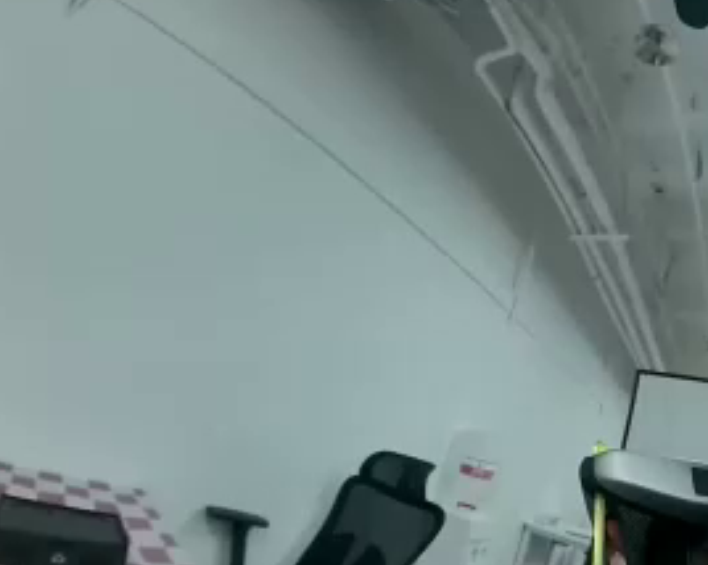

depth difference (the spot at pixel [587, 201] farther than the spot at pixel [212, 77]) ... 2.7 feet.
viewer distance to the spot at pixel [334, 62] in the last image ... 5.6 feet.
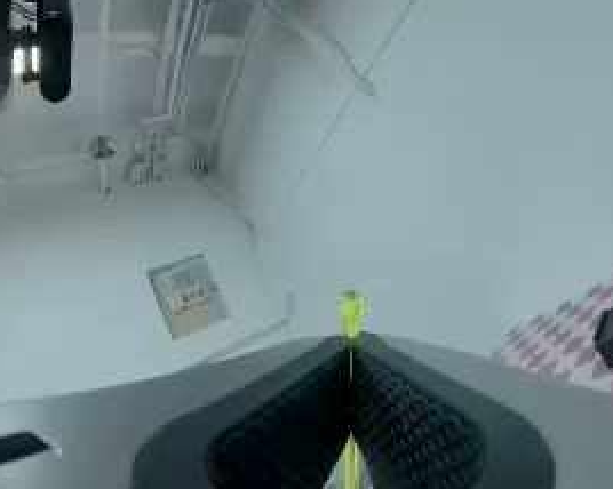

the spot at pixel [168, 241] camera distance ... 9.0 feet.
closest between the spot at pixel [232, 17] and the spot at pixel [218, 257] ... The spot at pixel [232, 17].
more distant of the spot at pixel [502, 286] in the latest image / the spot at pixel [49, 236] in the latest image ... The spot at pixel [49, 236] in the latest image.
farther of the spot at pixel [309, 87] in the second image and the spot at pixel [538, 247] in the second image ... The spot at pixel [309, 87] in the second image.
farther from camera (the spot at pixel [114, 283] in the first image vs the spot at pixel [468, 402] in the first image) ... The spot at pixel [468, 402] in the first image.
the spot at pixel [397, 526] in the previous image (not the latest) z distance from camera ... 3.9 feet.
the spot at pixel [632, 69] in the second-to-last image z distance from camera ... 7.0 feet.
